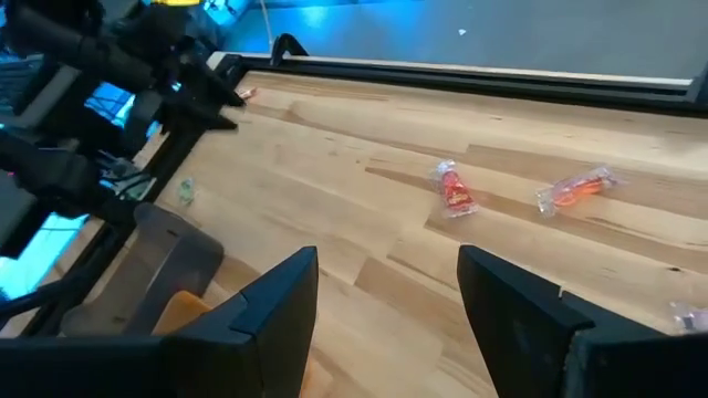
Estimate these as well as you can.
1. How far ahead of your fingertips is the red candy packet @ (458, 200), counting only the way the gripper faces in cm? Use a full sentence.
In the pointing direction, the distance still to close between the jaws and the red candy packet @ (458, 200) is 26.4 centimeters.
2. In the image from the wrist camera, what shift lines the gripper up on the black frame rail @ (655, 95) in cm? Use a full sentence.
To point right at the black frame rail @ (655, 95), I need to shift 26.8 centimeters right and 3.0 centimeters up.
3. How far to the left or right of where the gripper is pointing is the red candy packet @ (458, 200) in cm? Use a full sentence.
Lining my fingers up with the red candy packet @ (458, 200) takes a sideways move of 9.3 centimeters right.
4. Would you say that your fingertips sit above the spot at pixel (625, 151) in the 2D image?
No.
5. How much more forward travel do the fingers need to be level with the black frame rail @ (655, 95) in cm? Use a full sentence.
The forward distance from the fingertips along the gripper's pointing direction to the black frame rail @ (655, 95) is 25.6 centimeters.
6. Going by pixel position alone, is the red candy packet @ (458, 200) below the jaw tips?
No.
